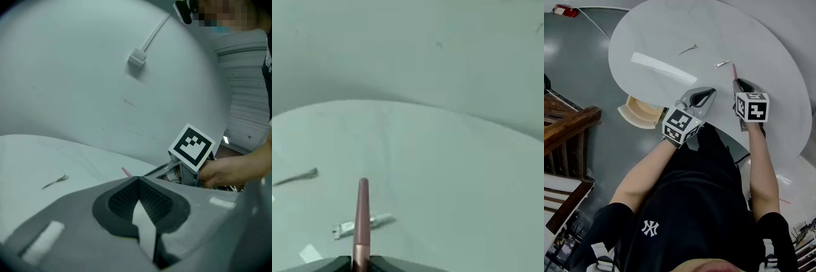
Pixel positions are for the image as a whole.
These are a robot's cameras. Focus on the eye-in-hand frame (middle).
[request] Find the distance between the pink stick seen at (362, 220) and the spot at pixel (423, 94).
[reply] Approx. 13.0 in.
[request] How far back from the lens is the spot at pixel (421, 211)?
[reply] Approx. 8.0 in.
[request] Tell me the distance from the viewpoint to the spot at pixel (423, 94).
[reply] Approx. 15.8 in.
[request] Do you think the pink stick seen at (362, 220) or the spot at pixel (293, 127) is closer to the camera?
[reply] The pink stick seen at (362, 220).
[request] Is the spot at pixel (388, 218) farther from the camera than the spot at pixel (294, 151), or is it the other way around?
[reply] The spot at pixel (294, 151).
